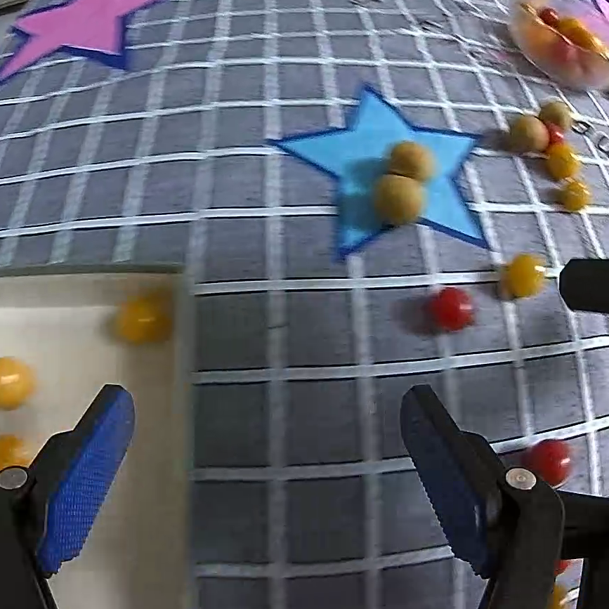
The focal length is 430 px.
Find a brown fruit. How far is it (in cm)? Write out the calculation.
Pixel: (396, 197)
Endpoints: (398, 175), (398, 225)
Size in pixels = 225 - 175 = 50 px
Actual size ≈ 2.4 cm
Distance from the camera = focal length * actual size / size in pixels = 430 * 2.4 / 50 = 20.6 cm
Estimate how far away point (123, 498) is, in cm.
15.9
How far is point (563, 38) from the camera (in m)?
0.233
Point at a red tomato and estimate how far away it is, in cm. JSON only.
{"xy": [548, 459], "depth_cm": 14.4}
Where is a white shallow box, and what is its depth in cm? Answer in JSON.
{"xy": [123, 596], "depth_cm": 13.8}
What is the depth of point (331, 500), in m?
0.159
